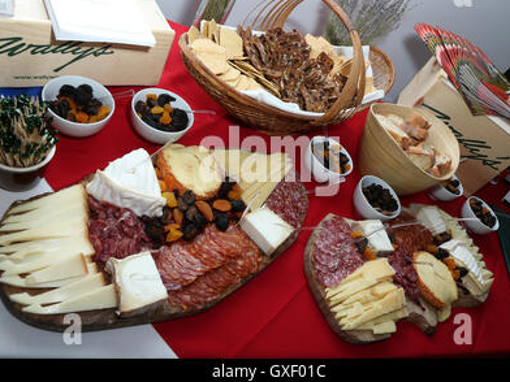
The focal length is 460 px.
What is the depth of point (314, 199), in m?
0.966
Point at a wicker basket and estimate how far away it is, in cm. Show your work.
Position in the image: (275, 114)
Endpoints: (197, 81), (392, 68)
Apparent size = sqrt((392 - 197)**2 + (81 - 68)**2) = 195 px
Physical size ~ 38.3 cm
Distance = focal length * physical size / apparent size = 460 * 38.3 / 195 = 90.3 cm
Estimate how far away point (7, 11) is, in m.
0.716
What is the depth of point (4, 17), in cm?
71.7
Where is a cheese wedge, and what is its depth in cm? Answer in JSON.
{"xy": [39, 260], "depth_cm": 62.9}
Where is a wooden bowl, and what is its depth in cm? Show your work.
Position in the image: (394, 155)
Endpoints: (361, 142), (458, 163)
Apparent size = sqrt((458 - 361)**2 + (163 - 142)**2) = 99 px
Physical size ~ 21.2 cm
Distance = focal length * physical size / apparent size = 460 * 21.2 / 99 = 98.5 cm
